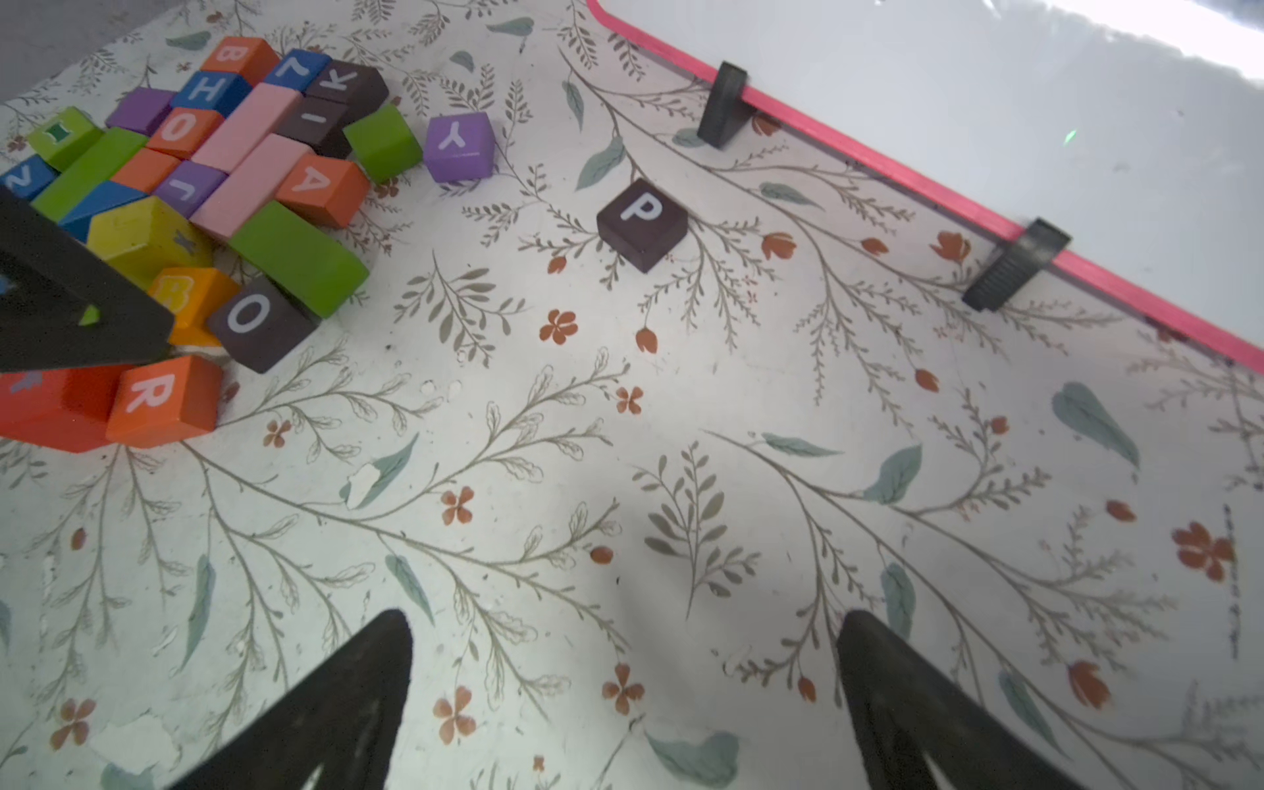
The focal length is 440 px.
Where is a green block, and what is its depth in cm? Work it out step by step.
Pixel: (309, 264)
Edge pixels: (249, 219), (350, 296)
Span in the image = √((350 − 249)² + (296 − 219)²) = 127 px
Physical span ≈ 6.3 cm
Depth = focal length × physical span / span in the image = 440 × 6.3 / 127 = 21.8 cm
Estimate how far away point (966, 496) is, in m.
0.157
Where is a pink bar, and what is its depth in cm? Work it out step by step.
Pixel: (247, 190)
Edge pixels: (208, 232), (293, 140)
Span in the image = √((293 − 208)² + (232 − 140)²) = 125 px
Physical span ≈ 6.1 cm
Depth = focal length × physical span / span in the image = 440 × 6.1 / 125 = 21.5 cm
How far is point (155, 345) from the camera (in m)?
0.126
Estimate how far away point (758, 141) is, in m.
0.229
